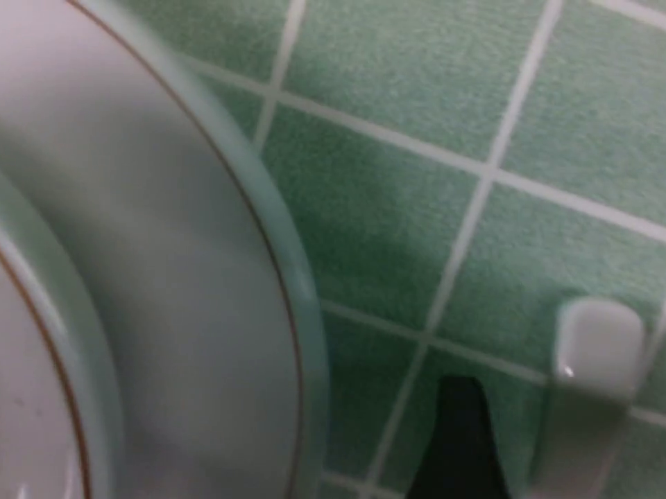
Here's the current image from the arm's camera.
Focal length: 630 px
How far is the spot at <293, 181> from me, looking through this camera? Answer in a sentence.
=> The camera is separated from the spot at <293, 181> by 12.8 cm.
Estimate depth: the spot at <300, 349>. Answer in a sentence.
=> From the look of it, the spot at <300, 349> is 13.0 cm from the camera.
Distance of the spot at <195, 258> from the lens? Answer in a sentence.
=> In camera coordinates, the spot at <195, 258> has a depth of 12.0 cm.
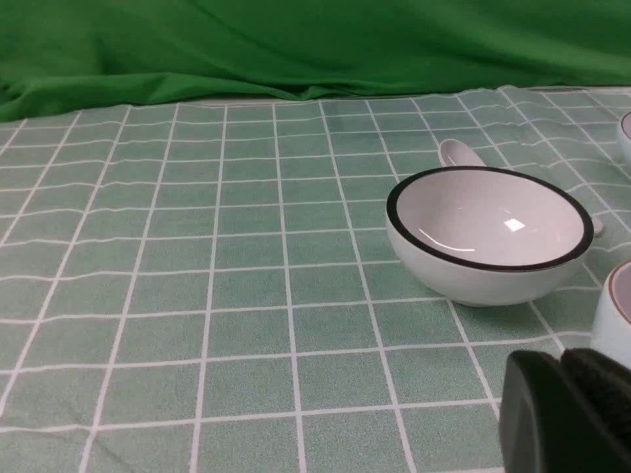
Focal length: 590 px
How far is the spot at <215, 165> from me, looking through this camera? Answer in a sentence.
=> The camera is separated from the spot at <215, 165> by 49.8 cm.
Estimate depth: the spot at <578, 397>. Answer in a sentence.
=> From the look of it, the spot at <578, 397> is 9.8 cm from the camera.
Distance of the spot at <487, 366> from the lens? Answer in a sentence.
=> In camera coordinates, the spot at <487, 366> has a depth of 31.1 cm.
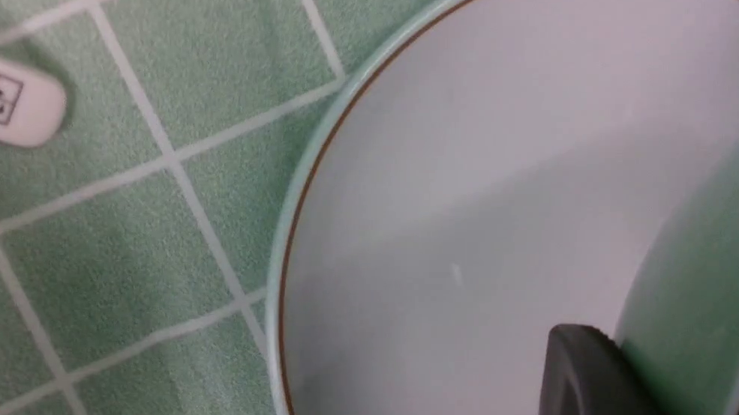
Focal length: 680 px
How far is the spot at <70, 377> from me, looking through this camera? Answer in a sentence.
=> The camera is separated from the spot at <70, 377> by 15.6 cm.
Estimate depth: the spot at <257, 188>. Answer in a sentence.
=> From the look of it, the spot at <257, 188> is 16.2 cm from the camera.
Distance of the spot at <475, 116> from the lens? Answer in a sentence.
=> In camera coordinates, the spot at <475, 116> has a depth of 16.9 cm.
